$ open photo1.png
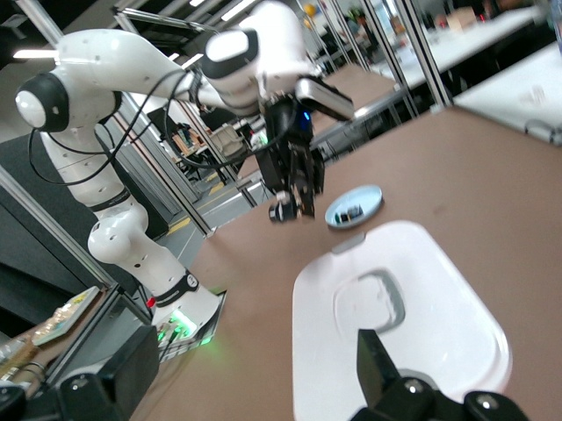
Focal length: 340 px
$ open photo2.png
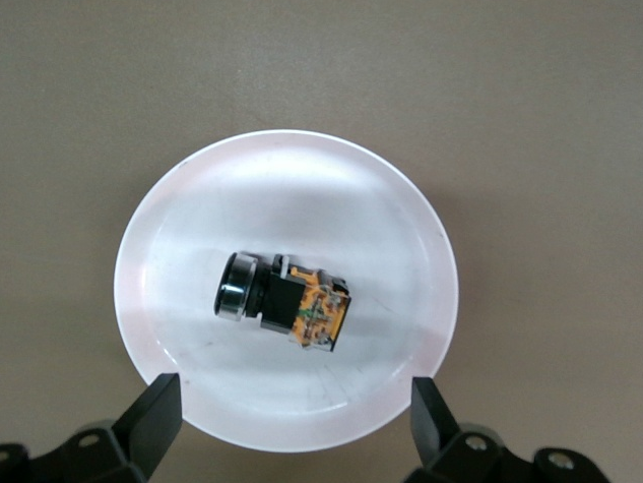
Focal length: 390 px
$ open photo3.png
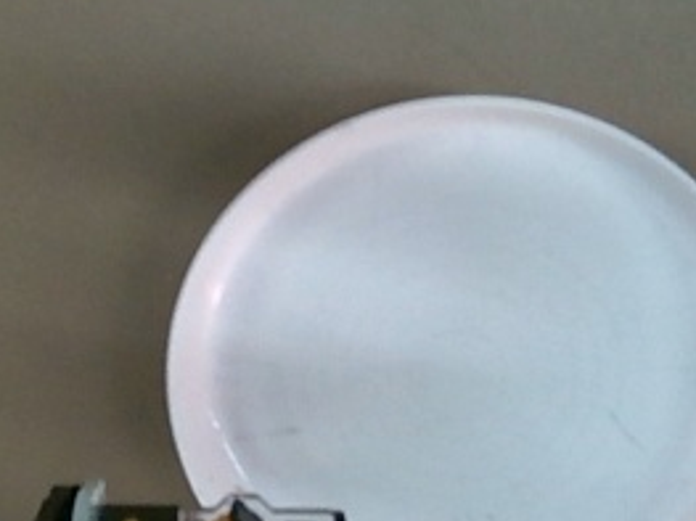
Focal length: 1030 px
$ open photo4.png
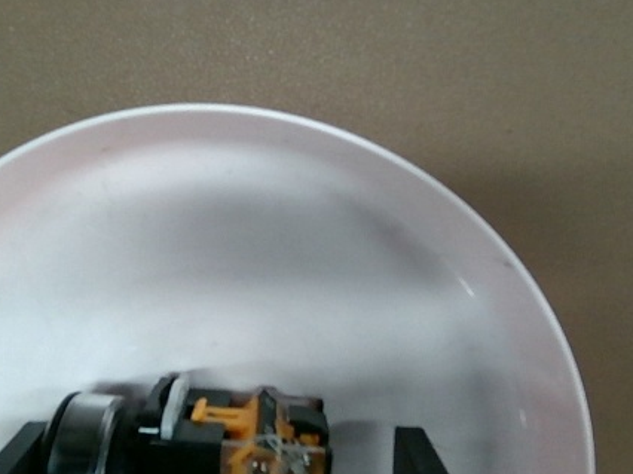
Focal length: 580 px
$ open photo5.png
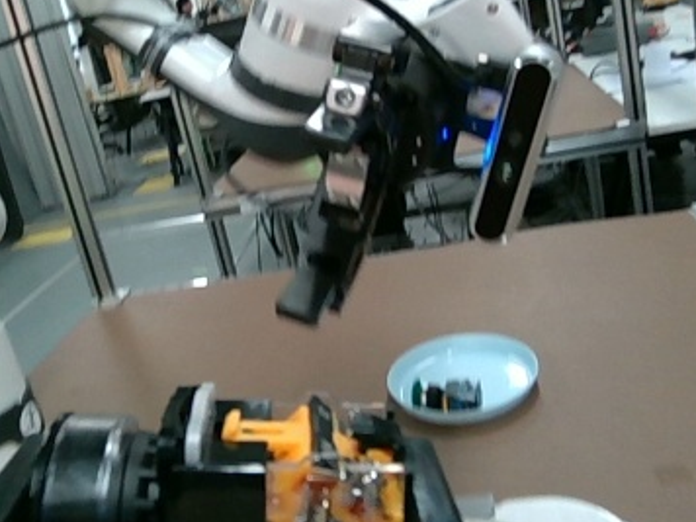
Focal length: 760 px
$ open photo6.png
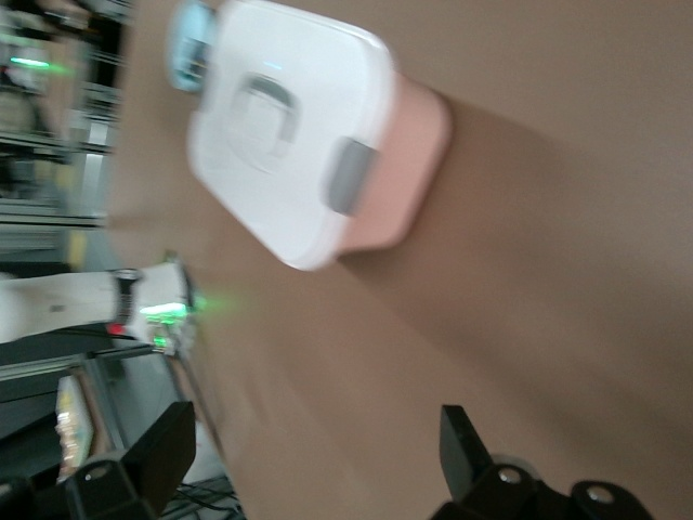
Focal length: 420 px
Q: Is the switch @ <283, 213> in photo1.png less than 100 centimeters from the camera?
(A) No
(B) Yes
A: (B)
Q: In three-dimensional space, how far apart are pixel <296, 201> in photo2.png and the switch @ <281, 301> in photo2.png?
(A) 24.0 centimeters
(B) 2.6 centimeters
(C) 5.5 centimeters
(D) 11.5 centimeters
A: (C)
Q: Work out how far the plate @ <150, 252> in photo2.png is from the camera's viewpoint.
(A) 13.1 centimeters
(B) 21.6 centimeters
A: (B)
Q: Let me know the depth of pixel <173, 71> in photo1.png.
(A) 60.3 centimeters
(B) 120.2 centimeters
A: (A)
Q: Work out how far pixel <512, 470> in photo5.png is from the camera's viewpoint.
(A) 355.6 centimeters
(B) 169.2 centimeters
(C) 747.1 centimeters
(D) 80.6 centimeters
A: (D)
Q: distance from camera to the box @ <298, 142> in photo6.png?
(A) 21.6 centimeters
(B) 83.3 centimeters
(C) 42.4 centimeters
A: (C)
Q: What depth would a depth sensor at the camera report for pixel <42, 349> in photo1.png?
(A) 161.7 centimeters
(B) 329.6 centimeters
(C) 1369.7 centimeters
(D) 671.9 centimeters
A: (A)
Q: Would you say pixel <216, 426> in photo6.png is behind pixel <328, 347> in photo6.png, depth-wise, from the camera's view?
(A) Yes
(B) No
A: (A)
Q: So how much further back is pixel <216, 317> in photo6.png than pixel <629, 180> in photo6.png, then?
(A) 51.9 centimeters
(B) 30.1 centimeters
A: (A)
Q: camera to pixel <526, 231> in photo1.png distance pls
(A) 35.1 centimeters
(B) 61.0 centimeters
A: (B)
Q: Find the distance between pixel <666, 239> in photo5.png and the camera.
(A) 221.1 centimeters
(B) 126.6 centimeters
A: (B)
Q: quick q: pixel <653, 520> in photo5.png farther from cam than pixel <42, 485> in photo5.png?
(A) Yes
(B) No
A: (A)
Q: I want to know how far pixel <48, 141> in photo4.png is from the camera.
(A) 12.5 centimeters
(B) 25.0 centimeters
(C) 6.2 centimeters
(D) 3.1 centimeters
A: (A)
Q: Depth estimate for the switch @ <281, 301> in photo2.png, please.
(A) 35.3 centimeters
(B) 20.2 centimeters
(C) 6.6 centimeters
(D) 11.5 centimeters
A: (B)
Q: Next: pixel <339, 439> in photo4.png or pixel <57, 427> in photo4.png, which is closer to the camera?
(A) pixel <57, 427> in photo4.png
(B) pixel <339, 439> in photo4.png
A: (A)
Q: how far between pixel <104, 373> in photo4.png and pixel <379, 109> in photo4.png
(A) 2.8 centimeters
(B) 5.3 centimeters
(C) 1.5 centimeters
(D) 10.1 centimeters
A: (D)
